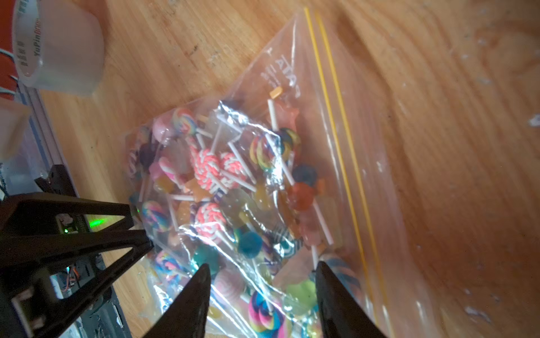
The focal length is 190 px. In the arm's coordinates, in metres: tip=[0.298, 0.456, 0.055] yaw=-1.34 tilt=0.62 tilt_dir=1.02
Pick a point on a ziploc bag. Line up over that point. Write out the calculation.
Ziploc bag: pixel (269, 193)
Where the gripper would land: (278, 257)
Error right in the image ≈ -0.008 m
Error up in the image ≈ 0.034 m
Image right, in the arm's axes = (cos(yaw), sin(yaw)) = (cos(-1.34), sin(-1.34)) = (0.229, -0.973)
Image up, in the arm's axes = (-sin(yaw), cos(yaw)) = (0.973, 0.229)
Move = error right × image right + error up × image up = -0.008 × (0.229, -0.973) + 0.034 × (0.973, 0.229) = (0.031, 0.016) m
Target = tip + move = (0.298, 0.456) + (0.031, 0.016) = (0.329, 0.472) m
Distance to move = √(0.031² + 0.016²) = 0.035 m
Lined up before moving (within 0.02 m)? 0.035 ≥ 0.02, so no
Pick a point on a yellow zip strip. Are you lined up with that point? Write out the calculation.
Yellow zip strip: pixel (353, 214)
Where the gripper would land: (278, 257)
Error right in the image ≈ 0.038 m
Error up in the image ≈ 0.024 m
Image right, in the arm's axes = (cos(yaw), sin(yaw)) = (cos(-1.34), sin(-1.34)) = (0.229, -0.973)
Image up, in the arm's axes = (-sin(yaw), cos(yaw)) = (0.973, 0.229)
Move = error right × image right + error up × image up = 0.038 × (0.229, -0.973) + 0.024 × (0.973, 0.229) = (0.032, -0.031) m
Target = tip + move = (0.298, 0.456) + (0.032, -0.031) = (0.330, 0.425) m
Distance to move = √(0.032² + (-0.031)²) = 0.045 m
Lined up (within 0.02 m)? 0.045 ≥ 0.02, so no
